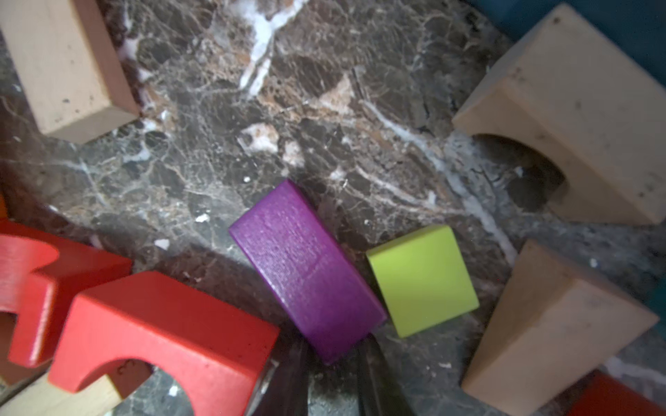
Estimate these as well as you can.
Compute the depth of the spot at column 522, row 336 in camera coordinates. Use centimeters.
8.2 cm

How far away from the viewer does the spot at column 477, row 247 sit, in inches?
3.8 in

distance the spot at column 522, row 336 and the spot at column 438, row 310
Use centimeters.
3.1 cm

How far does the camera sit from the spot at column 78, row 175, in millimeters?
100 mm

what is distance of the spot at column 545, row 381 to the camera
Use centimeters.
8.6 cm

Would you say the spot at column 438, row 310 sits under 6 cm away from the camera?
No

